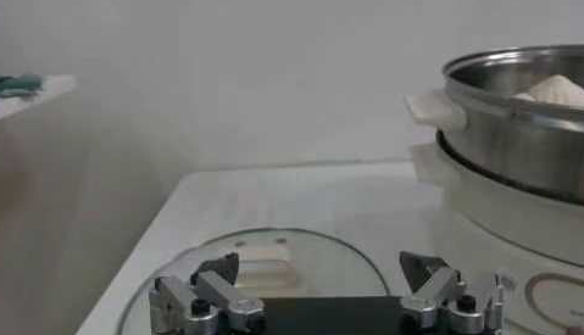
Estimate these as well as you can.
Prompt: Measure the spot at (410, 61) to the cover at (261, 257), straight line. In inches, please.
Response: 17

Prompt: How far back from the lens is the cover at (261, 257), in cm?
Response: 39

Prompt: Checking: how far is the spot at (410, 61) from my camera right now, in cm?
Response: 66

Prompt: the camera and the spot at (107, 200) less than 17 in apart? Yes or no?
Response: no

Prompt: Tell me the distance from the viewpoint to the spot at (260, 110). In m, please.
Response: 0.71

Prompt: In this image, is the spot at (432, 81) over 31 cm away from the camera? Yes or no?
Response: yes

